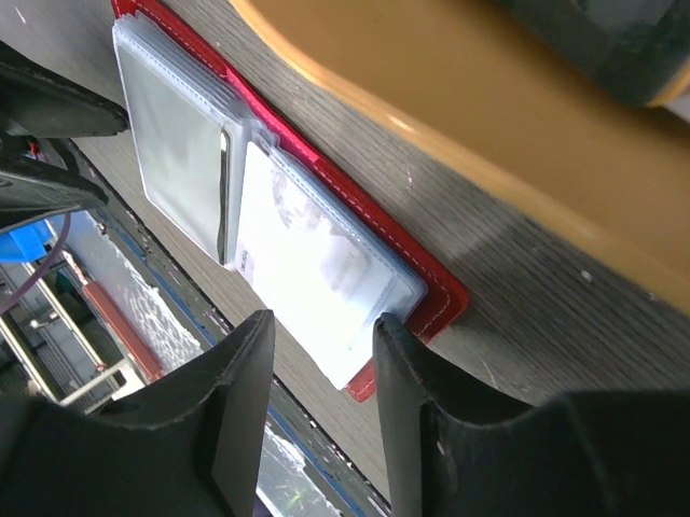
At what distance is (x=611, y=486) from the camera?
0.102 feet

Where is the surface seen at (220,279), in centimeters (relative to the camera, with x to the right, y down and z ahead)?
(-7.4, 1.2, 27.5)

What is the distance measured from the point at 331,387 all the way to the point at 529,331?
0.461 feet

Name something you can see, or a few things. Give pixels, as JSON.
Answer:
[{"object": "tan tray", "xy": [526, 119]}]

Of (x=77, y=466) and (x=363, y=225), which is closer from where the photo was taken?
(x=77, y=466)

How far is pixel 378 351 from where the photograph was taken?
5.17 inches

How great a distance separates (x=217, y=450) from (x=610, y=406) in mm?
59

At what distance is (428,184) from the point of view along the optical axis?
0.365 feet

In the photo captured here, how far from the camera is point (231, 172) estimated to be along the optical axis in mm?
157

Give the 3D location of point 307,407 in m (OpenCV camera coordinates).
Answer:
(-0.023, 0.092, 0.287)

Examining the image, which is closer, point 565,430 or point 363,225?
point 565,430

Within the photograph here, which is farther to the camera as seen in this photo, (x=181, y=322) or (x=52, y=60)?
(x=181, y=322)

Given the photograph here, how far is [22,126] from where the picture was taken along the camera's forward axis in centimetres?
21.0

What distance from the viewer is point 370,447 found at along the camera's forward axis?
24.3 cm

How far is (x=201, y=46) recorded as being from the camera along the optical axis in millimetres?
146

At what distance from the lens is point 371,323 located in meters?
0.149

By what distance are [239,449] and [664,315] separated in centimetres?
8.4
